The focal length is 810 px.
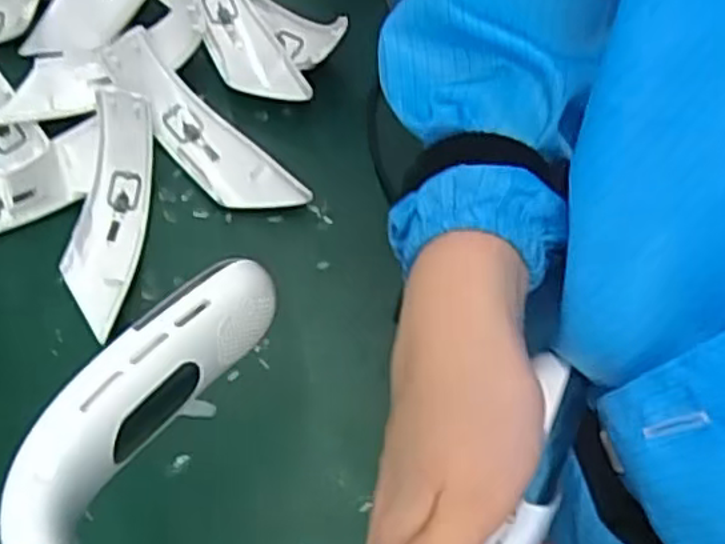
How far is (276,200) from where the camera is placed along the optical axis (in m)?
0.602

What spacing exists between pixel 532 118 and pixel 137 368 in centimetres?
19.3

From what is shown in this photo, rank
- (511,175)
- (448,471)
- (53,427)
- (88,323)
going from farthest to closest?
(88,323), (53,427), (511,175), (448,471)

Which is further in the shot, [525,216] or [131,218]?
[131,218]

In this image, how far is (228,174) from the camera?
24.21 inches

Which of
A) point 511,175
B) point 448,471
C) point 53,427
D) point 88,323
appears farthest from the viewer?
point 88,323

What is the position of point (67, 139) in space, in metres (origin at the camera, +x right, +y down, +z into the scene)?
(-0.225, -0.100, 0.623)

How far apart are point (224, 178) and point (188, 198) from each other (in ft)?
0.112

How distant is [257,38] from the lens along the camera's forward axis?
0.643 m

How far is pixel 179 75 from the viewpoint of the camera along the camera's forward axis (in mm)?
631

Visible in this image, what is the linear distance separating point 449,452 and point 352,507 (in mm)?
315

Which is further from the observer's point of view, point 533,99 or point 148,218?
point 148,218

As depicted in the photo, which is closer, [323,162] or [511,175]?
[511,175]

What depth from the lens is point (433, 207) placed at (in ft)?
0.954

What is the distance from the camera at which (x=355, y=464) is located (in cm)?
55.6

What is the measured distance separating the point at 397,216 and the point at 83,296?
0.350 m

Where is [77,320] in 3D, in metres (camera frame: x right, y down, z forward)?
(-0.206, 0.036, 0.585)

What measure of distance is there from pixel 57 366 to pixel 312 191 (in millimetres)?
227

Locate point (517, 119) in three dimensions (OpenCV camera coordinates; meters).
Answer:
(0.057, -0.056, 0.302)

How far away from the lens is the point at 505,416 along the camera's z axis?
0.255 m

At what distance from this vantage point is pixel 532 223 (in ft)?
0.953

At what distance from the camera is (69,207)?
23.93 inches

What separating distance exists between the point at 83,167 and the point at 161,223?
0.072m
